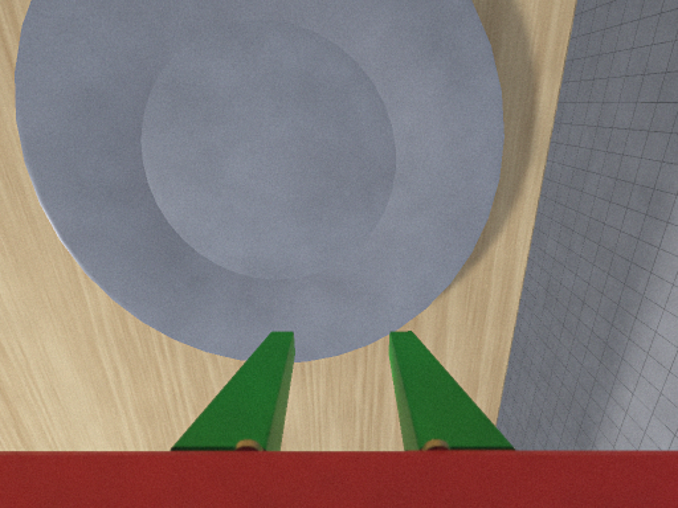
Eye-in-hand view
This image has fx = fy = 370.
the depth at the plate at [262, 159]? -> 20.3 centimetres
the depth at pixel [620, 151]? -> 61.3 centimetres
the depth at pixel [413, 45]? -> 17.5 centimetres
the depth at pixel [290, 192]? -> 21.0 centimetres
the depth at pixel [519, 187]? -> 21.3 centimetres
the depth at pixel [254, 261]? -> 22.6 centimetres
